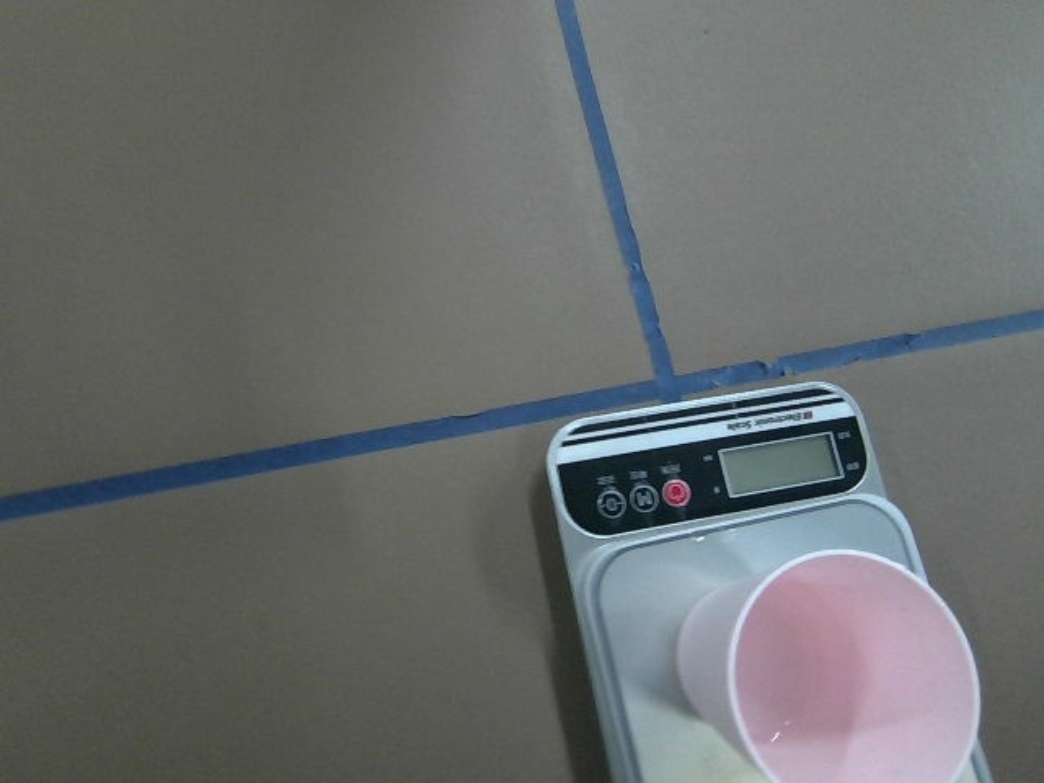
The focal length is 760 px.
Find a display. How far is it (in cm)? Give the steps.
Position in the image: (800, 460)
Edge pixels: (777, 441), (785, 486)
Apparent size = sqrt((785 - 777)**2 + (486 - 441)**2) = 46 px
Physical size ~ 2.0 cm
Depth = focal length * physical size / apparent size = 760 * 2.0 / 46 = 33.0 cm
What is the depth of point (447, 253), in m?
0.36
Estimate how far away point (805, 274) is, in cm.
38.3
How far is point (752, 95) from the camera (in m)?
0.40
